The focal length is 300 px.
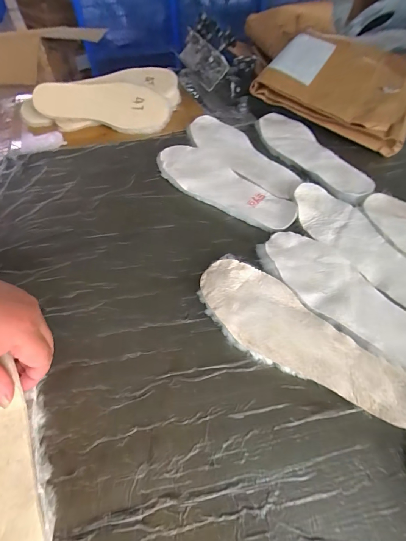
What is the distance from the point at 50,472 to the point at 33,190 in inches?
15.98

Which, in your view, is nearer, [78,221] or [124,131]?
[78,221]

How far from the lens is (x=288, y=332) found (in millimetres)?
319

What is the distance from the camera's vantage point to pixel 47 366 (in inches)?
10.31

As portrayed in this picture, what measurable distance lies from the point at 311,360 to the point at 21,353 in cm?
26.6

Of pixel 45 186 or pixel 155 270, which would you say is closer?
pixel 155 270

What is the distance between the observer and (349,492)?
0.249 meters

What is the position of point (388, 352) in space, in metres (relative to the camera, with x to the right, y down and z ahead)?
(0.191, 0.085, 0.305)

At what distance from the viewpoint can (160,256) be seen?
0.401 metres

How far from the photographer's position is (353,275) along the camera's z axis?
14.27 inches

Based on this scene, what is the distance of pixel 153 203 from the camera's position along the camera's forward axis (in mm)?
469

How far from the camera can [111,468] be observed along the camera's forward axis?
0.841ft

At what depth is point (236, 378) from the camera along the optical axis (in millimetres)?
306

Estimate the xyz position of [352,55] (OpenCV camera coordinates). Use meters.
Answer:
(0.323, -0.464, 0.637)

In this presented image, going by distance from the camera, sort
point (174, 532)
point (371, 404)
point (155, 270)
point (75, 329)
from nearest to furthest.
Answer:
1. point (174, 532)
2. point (371, 404)
3. point (75, 329)
4. point (155, 270)

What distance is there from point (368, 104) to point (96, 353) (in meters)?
0.627

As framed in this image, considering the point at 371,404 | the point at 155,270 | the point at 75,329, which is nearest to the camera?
the point at 371,404

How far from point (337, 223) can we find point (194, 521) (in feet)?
1.240

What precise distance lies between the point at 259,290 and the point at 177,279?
0.105 m

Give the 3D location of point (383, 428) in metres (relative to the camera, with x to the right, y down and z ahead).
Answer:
(0.169, 0.149, 0.277)

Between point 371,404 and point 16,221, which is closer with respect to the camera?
point 371,404

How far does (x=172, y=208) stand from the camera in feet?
1.507

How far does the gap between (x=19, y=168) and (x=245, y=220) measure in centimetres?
40.3
